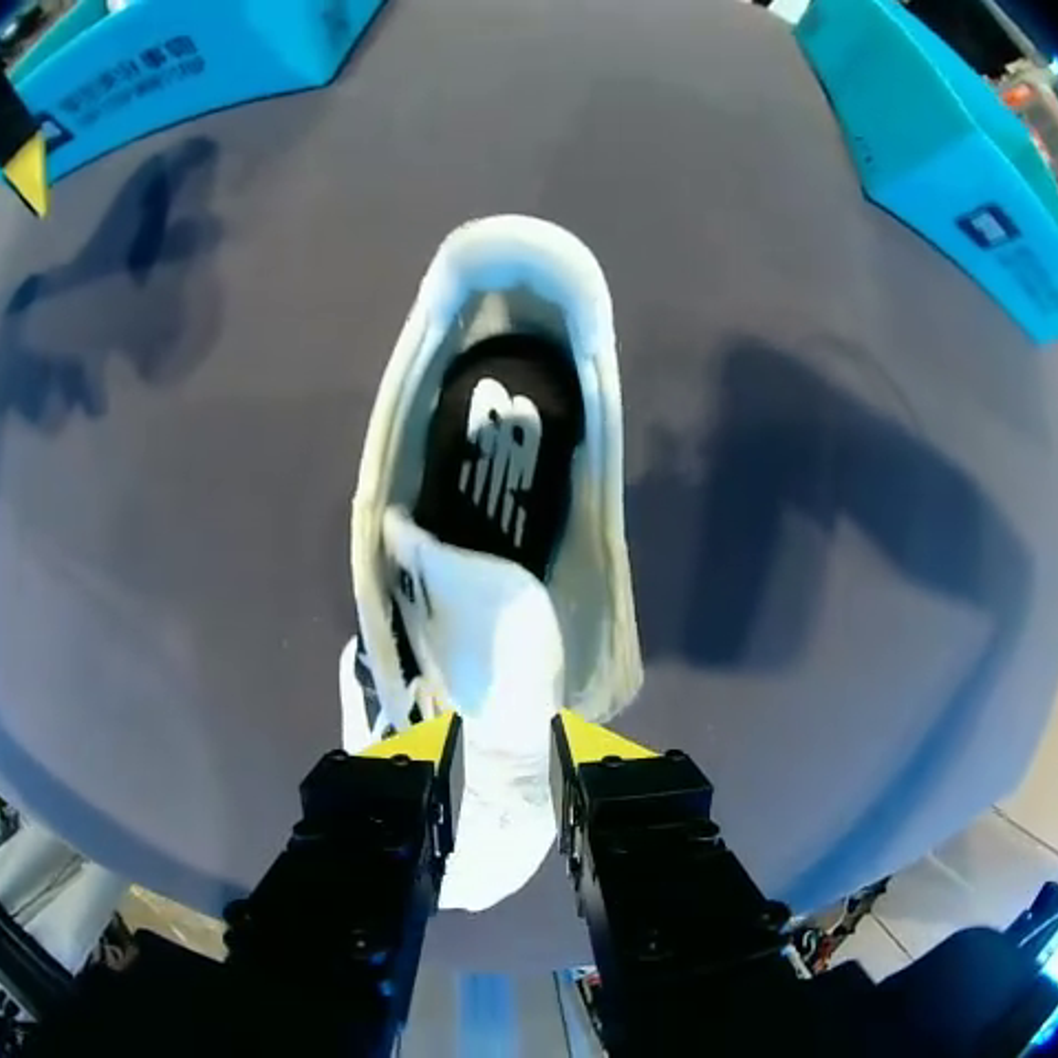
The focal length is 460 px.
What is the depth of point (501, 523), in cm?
17.6
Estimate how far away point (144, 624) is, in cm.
20.7
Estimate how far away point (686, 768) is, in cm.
7.6
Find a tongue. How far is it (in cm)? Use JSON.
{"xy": [481, 618], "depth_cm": 10.6}
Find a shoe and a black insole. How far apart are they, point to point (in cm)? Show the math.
Shoe: pixel (505, 358), depth: about 16.8 cm
Black insole: pixel (510, 419), depth: about 17.1 cm
Offset in the image plane: about 2.4 cm
Depth offset = 17.1 - 16.8 = 0.3 cm
Distance = sqrt(offset in the image plane^2 + depth offset^2) = sqrt(2.4^2 + 0.3^2) = 2.4 cm
